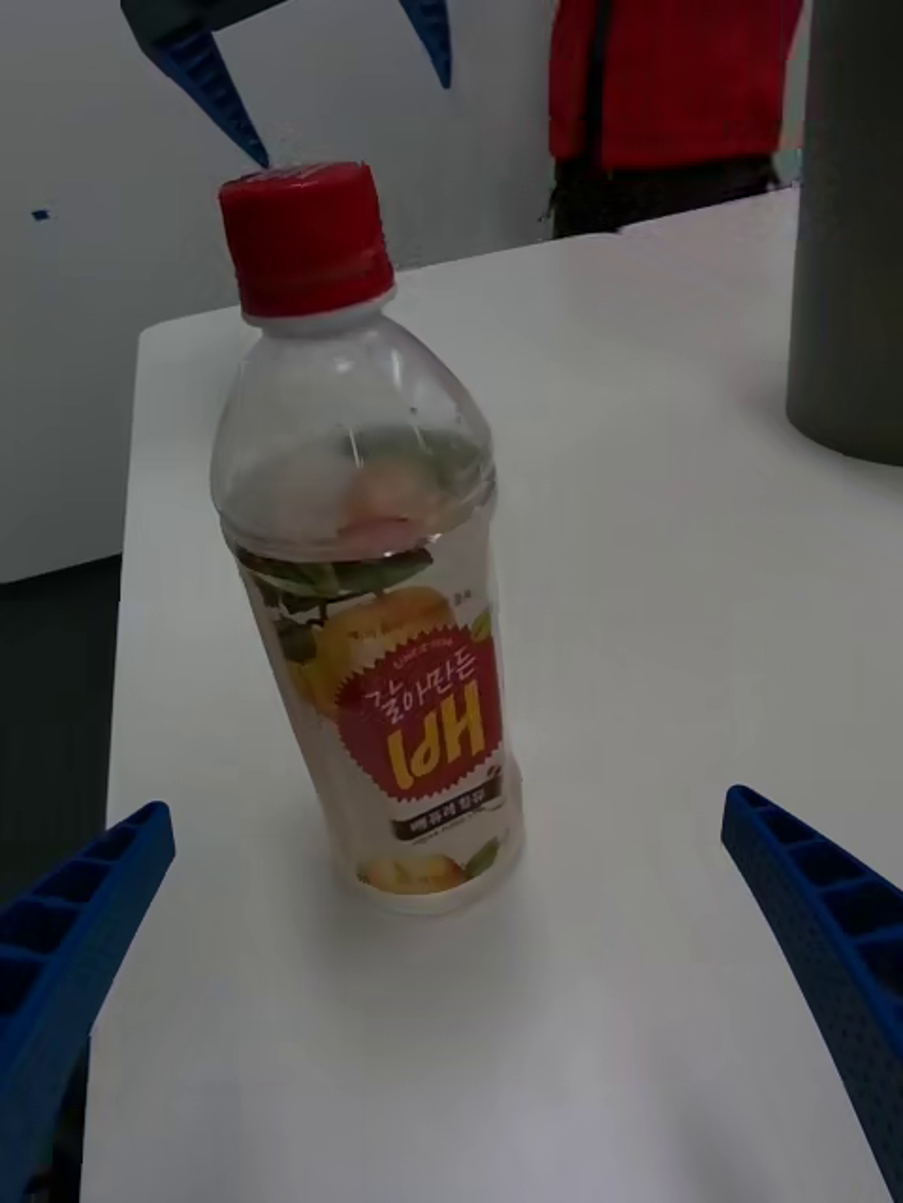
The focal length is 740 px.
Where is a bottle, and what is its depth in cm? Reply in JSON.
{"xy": [356, 499], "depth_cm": 15.0}
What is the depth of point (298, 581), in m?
0.159
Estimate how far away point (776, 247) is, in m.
0.795
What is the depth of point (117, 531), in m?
1.824
